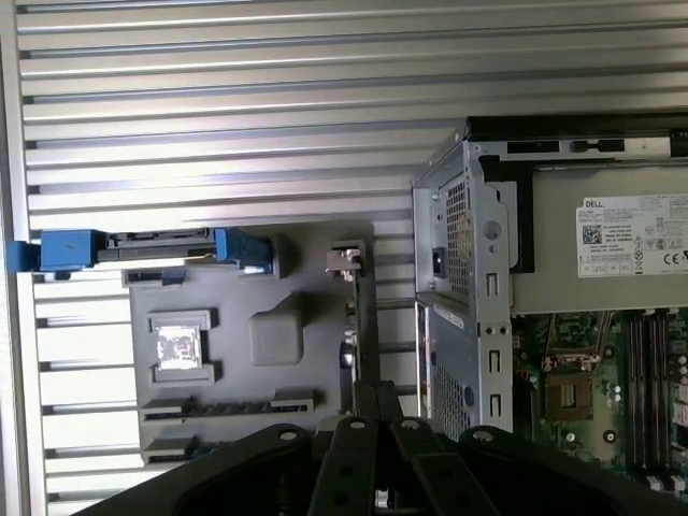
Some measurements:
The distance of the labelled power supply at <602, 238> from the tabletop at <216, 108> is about 32 centimeters.
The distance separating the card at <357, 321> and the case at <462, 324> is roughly 9 centimeters.
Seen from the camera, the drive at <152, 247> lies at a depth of 23 centimeters.
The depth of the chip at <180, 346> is 36 centimeters.
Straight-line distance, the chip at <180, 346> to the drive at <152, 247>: 16 centimeters.
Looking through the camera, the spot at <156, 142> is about 38 centimeters away.
